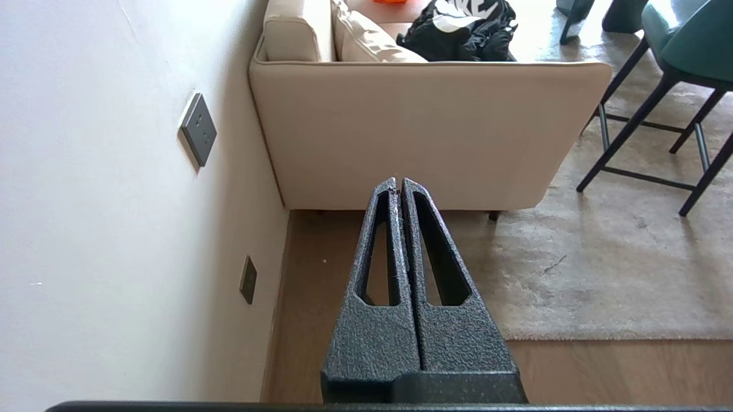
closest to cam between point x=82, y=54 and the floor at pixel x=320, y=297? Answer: Point x=82, y=54 is nearer.
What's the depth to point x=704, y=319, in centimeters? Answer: 117.0 cm from the camera.
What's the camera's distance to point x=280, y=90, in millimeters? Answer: The depth is 864 mm.
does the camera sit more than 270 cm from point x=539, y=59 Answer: No.
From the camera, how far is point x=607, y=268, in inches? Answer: Depth: 50.2 in.
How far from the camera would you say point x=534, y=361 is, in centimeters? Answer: Depth: 110.0 cm.
